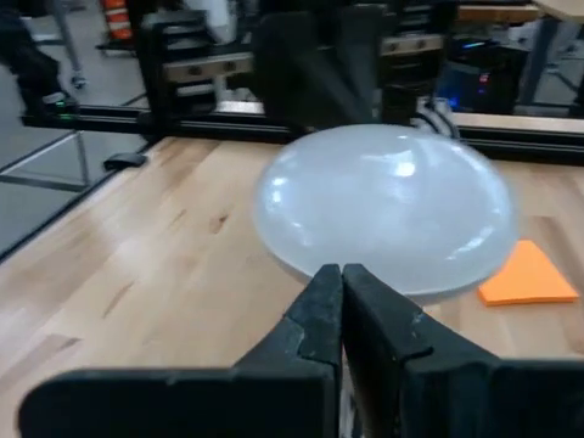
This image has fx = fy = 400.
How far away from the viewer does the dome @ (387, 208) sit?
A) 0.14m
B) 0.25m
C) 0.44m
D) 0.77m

A

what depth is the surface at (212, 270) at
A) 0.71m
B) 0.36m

B

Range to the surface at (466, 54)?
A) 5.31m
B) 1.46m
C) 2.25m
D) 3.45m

C

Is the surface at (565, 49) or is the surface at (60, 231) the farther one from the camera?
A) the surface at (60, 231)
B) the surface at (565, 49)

B

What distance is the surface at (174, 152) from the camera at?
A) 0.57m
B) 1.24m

A

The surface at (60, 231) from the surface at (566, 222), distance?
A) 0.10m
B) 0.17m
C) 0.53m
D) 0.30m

C

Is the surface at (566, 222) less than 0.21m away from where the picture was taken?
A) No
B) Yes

A

